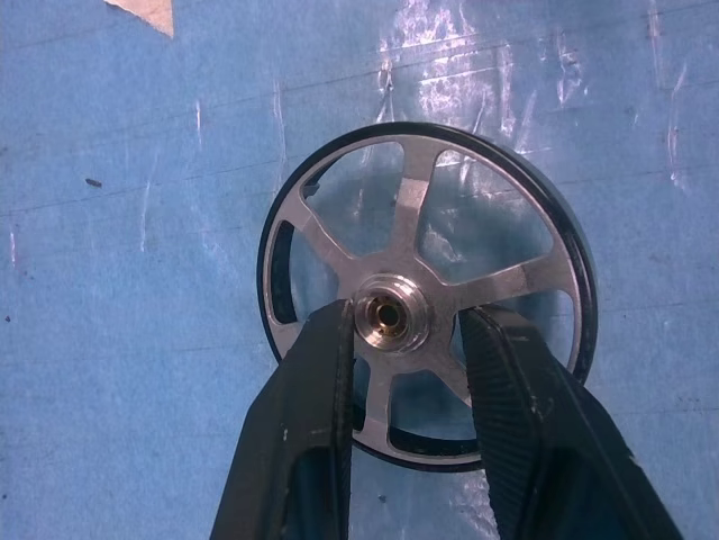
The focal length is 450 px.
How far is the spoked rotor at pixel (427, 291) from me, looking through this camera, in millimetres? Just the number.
111
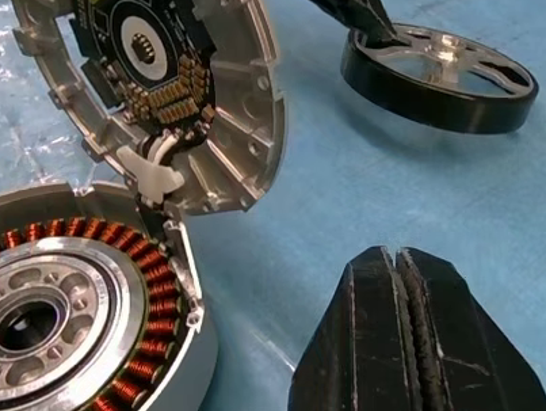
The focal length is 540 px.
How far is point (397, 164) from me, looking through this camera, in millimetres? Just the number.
222
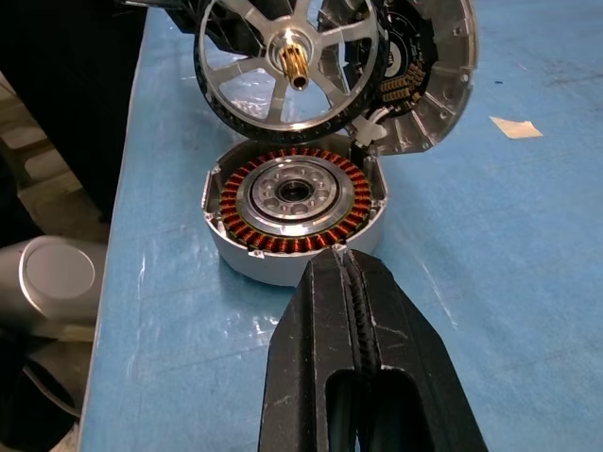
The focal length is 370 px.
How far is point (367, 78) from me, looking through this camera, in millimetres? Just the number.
174
